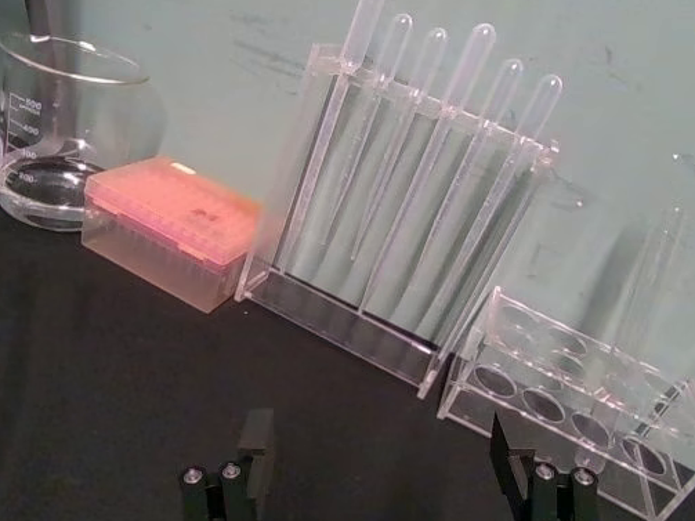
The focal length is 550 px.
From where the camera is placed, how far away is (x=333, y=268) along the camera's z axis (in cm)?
44.5

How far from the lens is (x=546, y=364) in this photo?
0.393 meters

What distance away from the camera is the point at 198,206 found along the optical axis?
1.291 ft

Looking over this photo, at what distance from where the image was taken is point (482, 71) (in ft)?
1.163

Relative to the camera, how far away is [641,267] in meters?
0.369

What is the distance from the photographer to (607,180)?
1.168 feet

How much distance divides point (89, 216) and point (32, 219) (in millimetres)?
44

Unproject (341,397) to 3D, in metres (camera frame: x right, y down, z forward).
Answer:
(-0.003, 0.088, 0.351)

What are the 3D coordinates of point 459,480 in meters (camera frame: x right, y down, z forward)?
(0.067, 0.130, 0.322)

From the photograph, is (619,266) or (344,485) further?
(619,266)

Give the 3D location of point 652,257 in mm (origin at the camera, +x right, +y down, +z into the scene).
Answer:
(208, -2, 363)

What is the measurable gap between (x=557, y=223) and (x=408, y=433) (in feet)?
0.579

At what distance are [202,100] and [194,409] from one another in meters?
0.247

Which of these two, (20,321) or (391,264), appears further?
(391,264)

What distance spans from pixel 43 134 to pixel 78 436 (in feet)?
0.677

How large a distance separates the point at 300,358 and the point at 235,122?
0.632 feet

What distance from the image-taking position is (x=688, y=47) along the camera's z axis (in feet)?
1.028

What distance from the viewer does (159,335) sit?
13.50 inches

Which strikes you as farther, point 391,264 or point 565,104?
point 391,264

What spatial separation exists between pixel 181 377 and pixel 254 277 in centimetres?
11.5

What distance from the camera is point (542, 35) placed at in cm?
33.7
